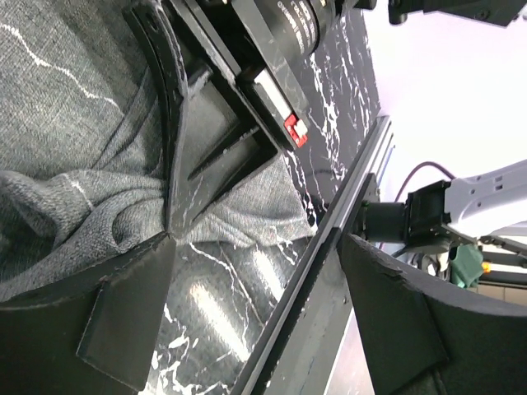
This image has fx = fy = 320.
**Question:** In this wrist-cam shot, is the cloth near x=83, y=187 right of the fingers? (yes/no)
**Answer:** no

**Question:** how far do I still have to push forward to be even with the cloth
Give it in centimetres. Roughly is fine.
**Answer:** 2 cm

